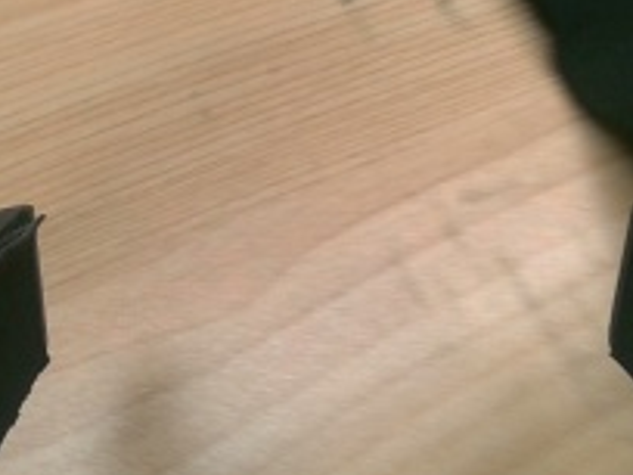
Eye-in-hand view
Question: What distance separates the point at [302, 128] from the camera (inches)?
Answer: 5.8 inches

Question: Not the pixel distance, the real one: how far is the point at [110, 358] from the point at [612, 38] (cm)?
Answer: 13.2 centimetres

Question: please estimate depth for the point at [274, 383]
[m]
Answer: 0.127 metres

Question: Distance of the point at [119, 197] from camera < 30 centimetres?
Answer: yes

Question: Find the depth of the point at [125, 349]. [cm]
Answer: 12.8 centimetres

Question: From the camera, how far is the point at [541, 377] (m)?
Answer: 0.129 metres

